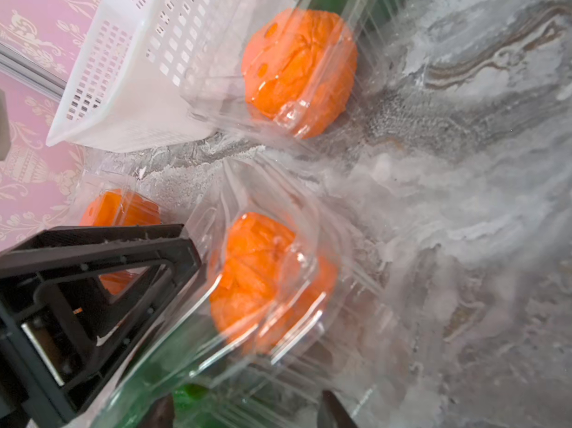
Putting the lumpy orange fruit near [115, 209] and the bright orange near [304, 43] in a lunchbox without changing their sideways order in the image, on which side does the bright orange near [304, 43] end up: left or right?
right
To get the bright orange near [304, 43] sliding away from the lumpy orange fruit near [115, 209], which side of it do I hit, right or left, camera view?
left
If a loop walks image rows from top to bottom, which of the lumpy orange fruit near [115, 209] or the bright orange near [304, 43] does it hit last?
the lumpy orange fruit
